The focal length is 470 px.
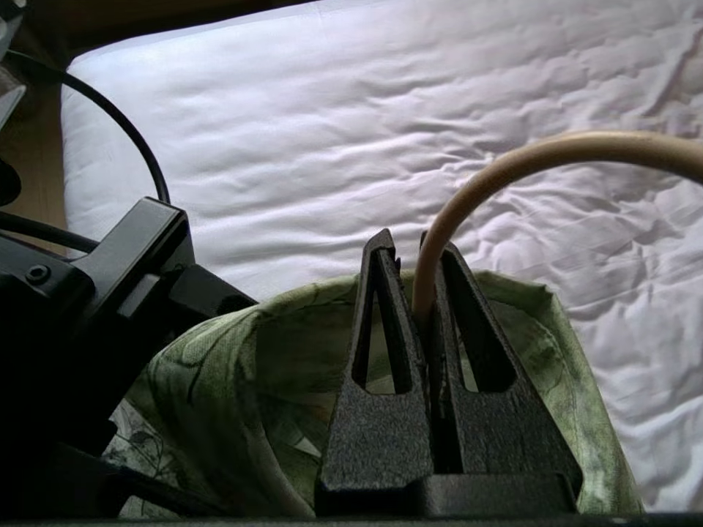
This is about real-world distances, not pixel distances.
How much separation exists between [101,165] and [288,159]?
0.780ft

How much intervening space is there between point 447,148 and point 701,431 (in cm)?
44.9

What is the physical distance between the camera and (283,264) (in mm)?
561

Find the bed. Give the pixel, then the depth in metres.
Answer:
(346, 117), 0.643 metres

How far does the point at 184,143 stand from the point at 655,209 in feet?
2.059

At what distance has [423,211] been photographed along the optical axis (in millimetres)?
595

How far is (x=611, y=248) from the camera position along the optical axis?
580mm

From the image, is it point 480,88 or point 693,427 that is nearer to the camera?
point 693,427

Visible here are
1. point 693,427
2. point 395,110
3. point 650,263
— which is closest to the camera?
point 693,427

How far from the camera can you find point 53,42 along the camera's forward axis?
1.326 m

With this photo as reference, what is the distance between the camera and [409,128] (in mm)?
641

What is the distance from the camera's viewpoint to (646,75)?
2.248 ft

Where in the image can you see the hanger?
(608, 150)

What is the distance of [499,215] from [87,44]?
1433 mm

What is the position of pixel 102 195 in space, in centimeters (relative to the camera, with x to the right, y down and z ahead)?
(-30.9, -8.5, 59.8)

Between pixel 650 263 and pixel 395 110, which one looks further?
pixel 395 110

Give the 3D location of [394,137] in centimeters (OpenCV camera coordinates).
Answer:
(5.8, -17.1, 63.5)

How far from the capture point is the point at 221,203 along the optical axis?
1.931 feet

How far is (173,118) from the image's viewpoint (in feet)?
2.074
